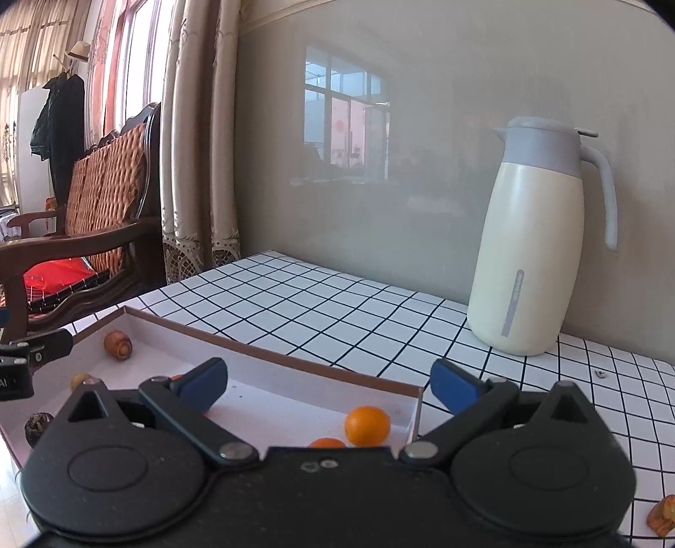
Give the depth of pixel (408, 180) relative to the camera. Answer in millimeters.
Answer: 459
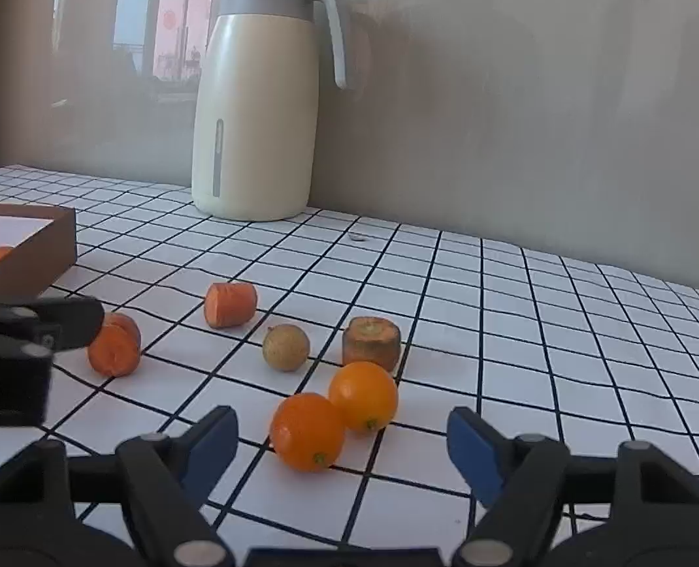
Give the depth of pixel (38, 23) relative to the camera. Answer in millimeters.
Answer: 593
